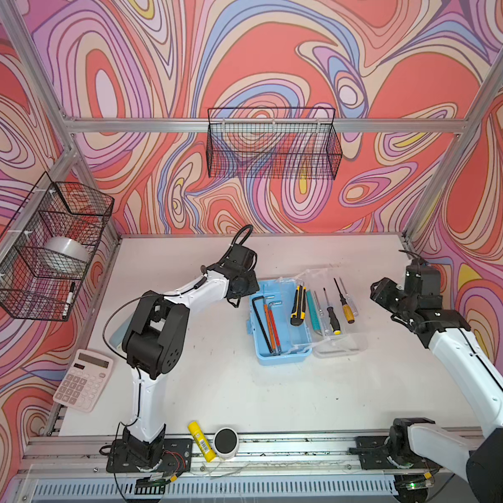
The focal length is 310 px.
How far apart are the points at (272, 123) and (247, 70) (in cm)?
15.0
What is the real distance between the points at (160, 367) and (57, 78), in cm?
83.3
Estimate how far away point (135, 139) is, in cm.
97.1
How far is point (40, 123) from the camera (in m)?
0.84
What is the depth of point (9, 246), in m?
0.68
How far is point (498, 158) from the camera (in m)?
0.83
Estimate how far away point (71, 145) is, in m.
0.95
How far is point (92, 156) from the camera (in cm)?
100.4
